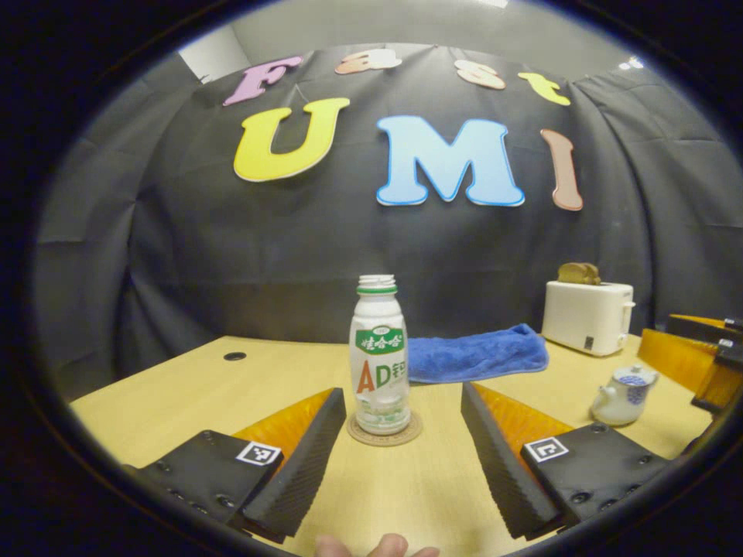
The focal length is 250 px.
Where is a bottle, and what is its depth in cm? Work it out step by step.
Pixel: (380, 372)
Edge pixels: (349, 356), (406, 353)
Apparent span = √((406 - 349)² + (356 - 353)²) = 57 px
Real span ≈ 5.8 cm
Distance = focal length · real span / apparent span = 250 · 5.8 / 57 = 25.4 cm
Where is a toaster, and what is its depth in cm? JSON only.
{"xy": [586, 308], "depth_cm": 43.9}
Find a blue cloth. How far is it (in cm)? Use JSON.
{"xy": [490, 354], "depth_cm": 45.0}
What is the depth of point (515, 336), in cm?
49.5
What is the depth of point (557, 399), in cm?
28.5
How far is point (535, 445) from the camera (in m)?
0.06
